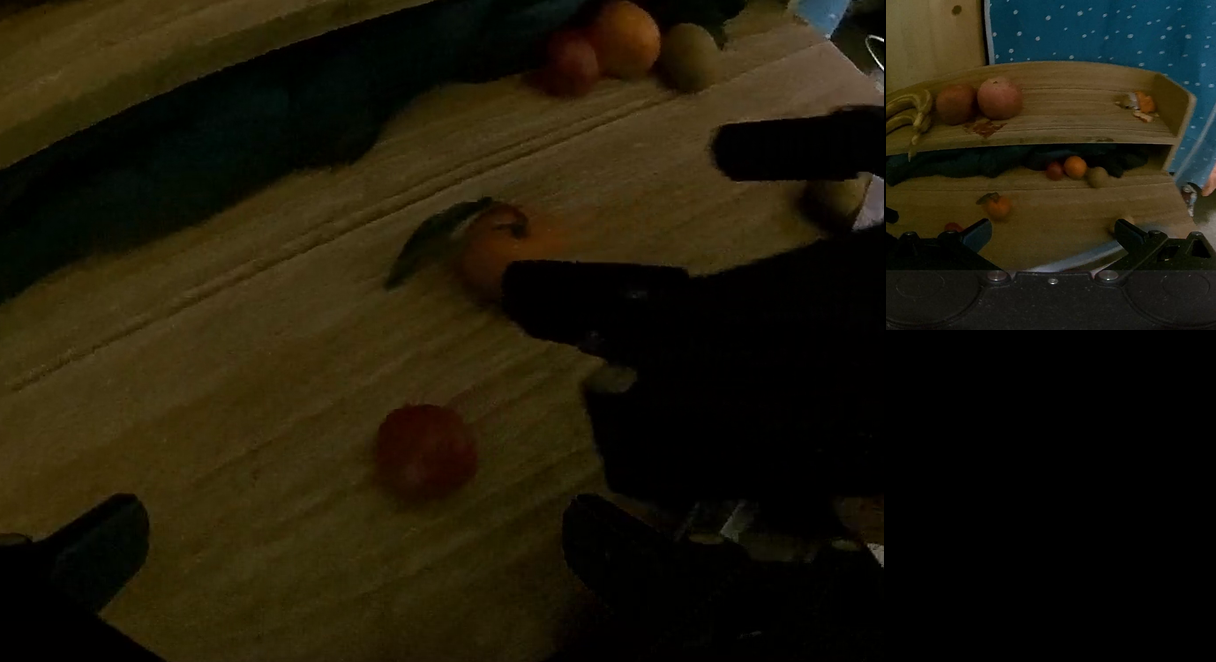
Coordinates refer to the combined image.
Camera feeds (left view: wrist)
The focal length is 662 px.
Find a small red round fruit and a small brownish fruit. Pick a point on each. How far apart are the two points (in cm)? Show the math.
Small red round fruit: pixel (426, 449), depth ≈ 16.3 cm
Small brownish fruit: pixel (836, 198), depth ≈ 20.3 cm
Gap in the image plane ≈ 18.9 cm
Depth gap = 20.3 - 16.3 = 4.0 cm
Distance = sqrt(gap in the image plane^2 + depth gap^2) = sqrt(18.9^2 + 4.0^2) = 19.3 cm
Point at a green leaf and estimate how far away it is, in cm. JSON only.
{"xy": [433, 235], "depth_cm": 20.1}
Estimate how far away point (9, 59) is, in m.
0.152
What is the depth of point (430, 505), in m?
0.175
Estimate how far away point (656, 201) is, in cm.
21.7
